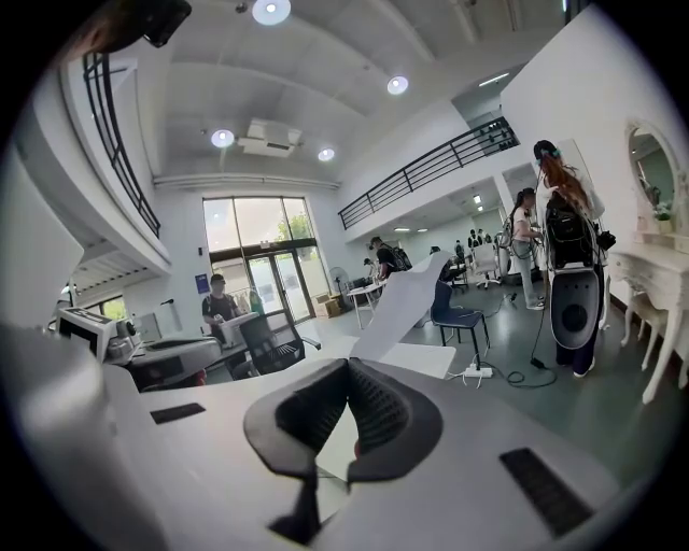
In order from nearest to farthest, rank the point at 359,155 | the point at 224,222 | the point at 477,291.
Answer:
the point at 477,291, the point at 224,222, the point at 359,155

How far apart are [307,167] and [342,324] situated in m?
6.222

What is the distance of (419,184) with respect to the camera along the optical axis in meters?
4.337

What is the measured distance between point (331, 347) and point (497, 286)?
13.378 feet

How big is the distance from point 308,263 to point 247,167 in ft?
13.285

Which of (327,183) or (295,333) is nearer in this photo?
(295,333)

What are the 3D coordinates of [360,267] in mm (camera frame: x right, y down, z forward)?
(484, -487, 7135)

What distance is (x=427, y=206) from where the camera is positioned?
4.470 metres

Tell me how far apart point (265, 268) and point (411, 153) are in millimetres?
5975

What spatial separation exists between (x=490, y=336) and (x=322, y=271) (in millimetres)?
5686

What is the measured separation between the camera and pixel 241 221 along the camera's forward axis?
473.5 centimetres

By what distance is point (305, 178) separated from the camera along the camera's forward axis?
574.1 cm

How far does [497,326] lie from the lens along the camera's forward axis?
1.746 metres

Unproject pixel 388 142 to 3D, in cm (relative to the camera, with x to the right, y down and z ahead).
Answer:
(131.9, -460.8, 453.4)

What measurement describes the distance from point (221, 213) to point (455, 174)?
7.020 meters

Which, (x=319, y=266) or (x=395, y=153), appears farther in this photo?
(x=319, y=266)

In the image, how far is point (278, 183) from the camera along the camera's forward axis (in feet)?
17.528

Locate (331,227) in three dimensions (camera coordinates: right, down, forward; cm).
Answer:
(-74.8, -211.9, 661.1)

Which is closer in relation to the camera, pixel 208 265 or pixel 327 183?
pixel 208 265

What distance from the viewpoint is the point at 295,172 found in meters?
5.500

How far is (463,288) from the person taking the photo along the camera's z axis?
3814mm

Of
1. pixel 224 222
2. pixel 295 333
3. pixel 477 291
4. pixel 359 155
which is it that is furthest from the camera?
pixel 359 155

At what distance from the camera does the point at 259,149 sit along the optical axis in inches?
154.39
